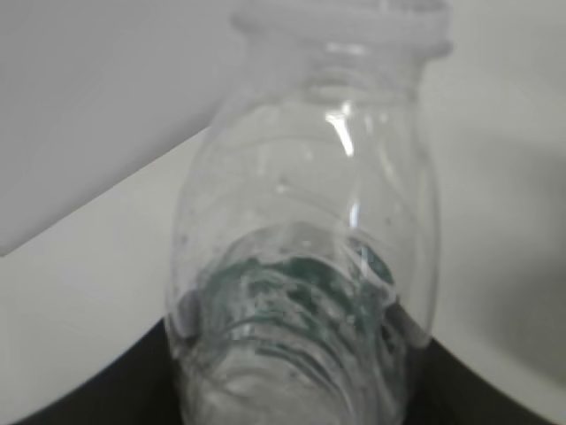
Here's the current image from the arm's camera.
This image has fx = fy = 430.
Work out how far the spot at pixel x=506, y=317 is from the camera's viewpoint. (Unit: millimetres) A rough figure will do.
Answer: 231
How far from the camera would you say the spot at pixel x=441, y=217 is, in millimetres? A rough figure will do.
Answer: 288
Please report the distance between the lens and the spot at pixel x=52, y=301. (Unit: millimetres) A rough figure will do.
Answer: 299
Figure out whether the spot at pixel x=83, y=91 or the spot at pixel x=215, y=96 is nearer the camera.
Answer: spot at pixel x=83, y=91
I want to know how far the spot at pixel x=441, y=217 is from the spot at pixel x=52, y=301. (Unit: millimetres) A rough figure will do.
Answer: 268
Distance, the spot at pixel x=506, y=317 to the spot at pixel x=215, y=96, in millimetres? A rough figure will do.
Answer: 324
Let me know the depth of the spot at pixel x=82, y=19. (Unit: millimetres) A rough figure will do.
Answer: 318
